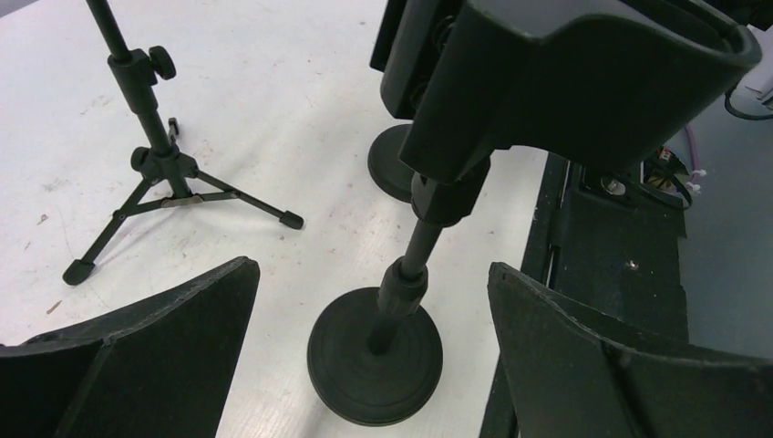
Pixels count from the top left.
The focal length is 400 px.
[request] Check the distance from my fingertips to the spot seen at 583,82. Answer in millimeters.
[reply] ~94 mm
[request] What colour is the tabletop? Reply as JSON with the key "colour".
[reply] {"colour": "white"}
[request] Quick one: depth of the spot seen at 374,356 (millimeters)?
[reply] ~312 mm
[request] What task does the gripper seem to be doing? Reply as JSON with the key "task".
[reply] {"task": "reaching for a stand with a round base to grasp it"}
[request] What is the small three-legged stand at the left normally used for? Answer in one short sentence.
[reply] It is used to hold something, such as a microphone or other equipment, steady and upright.
